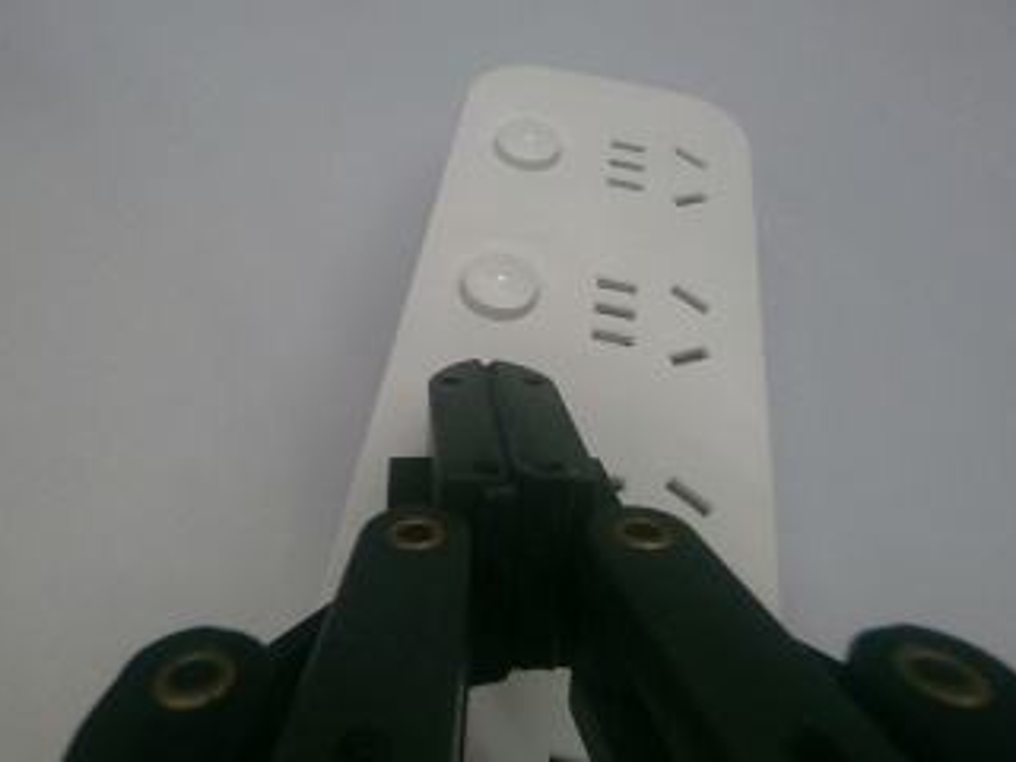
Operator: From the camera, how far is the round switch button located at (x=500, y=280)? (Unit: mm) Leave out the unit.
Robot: 131
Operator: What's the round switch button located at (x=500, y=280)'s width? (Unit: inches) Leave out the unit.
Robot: 0.6
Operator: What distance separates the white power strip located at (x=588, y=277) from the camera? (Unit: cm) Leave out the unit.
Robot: 13.5
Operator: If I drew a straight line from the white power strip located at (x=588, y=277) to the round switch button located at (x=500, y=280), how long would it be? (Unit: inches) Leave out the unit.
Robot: 0.7
